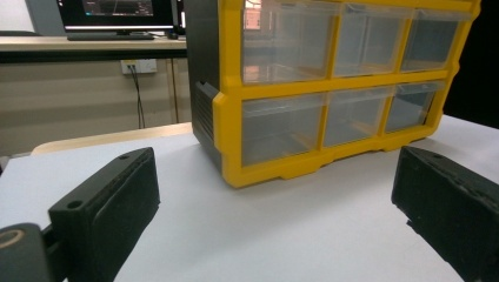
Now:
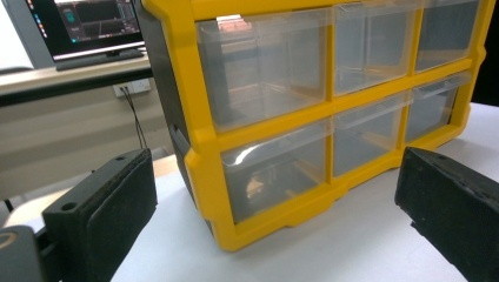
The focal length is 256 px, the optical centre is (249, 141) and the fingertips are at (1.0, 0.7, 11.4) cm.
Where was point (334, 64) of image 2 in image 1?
[337, 50]
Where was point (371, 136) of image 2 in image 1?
[357, 124]
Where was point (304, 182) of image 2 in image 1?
[298, 148]
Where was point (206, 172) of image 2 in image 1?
[230, 110]
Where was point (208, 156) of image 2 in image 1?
[233, 99]
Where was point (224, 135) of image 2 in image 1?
[247, 87]
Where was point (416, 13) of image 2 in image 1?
[405, 22]
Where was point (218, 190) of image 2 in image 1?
[234, 130]
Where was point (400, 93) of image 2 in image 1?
[386, 86]
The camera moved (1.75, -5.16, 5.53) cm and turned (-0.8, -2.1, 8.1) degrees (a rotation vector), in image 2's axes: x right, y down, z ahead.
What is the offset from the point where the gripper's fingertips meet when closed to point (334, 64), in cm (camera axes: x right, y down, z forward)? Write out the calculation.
Same point in image 1: (337, 50)
Lens distortion: small
With the camera's turn undone = (337, 50) rotated by (0.8, 2.1, -8.1) degrees = (334, 32)
Disparity in y = 32 − 64 = -32 px
Pixels from centre = 32 − 141 = -109 px
Depth = (focal length × move down − pixels from centre × move ahead) / disparity = (256 × (-5.16) − (-109) × 5.53) / (-32) = (-1320.96 − (-602.77)) / (-32) = -718.19 / (-32) = 22.4 cm
Right of the camera = (x − centre x) × depth / focal length = (334 − 249) × 22.4 / 256 = 7.4 cm
Down from the camera = (y − centre y) × depth / focal length = (64 − 141) × 22.4 / 256 = -6.7 cm
Offset = (right, down, depth) − fingertips = (7.4, -6.7, 22.4) − (1.0, 0.7, 11.4) = (6.4, -7.4, 11.0) cm
Between the fingers? no
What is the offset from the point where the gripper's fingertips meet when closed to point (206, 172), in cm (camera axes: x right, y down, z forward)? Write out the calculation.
Same point in image 1: (230, 110)
Lens distortion: small
With the camera's turn undone = (230, 110) rotated by (0.8, 2.1, -8.1) degrees = (235, 109)
Disparity in y = 109 − 172 = -63 px
Pixels from centre = 109 − 141 = -32 px
Depth = (focal length × move down − pixels from centre × move ahead) / disparity = (256 × (-5.16) − (-32) × 5.53) / (-63) = (-1320.96 − (-176.96)) / (-63) = -1144 / (-63) = 18.2 cm
Right of the camera = (x − centre x) × depth / focal length = (206 − 249) × 18.2 / 256 = -3.1 cm
Down from the camera = (y − centre y) × depth / focal length = (172 − 141) × 18.2 / 256 = 2.2 cm
Offset = (right, down, depth) − fingertips = (-3.1, 2.2, 18.2) − (1.0, 0.7, 11.4) = (-4.1, 1.5, 6.8) cm
Between the fingers? no
